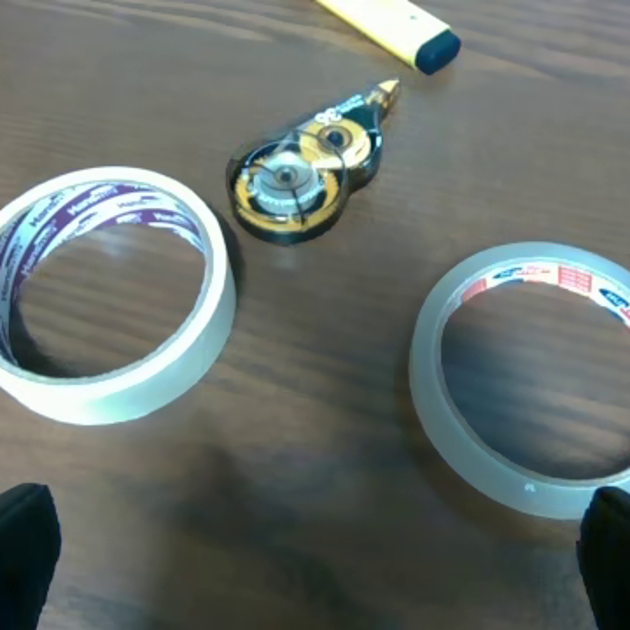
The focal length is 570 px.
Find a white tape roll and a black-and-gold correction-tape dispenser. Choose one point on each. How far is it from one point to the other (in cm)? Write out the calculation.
White tape roll: at (97, 198), depth ≈ 21.3 cm
Black-and-gold correction-tape dispenser: at (296, 172), depth ≈ 22.1 cm
Offset across the image ≈ 7.6 cm
Depth offset = 22.1 - 21.3 = 0.8 cm
Straight-line distance = √(offset across the image² + depth offset²) = √(7.6² + 0.8²) = 7.6 cm
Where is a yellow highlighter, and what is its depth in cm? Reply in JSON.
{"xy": [389, 28], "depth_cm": 26.6}
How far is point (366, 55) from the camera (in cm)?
27.2
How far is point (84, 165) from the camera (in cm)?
24.1
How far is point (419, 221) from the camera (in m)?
0.224
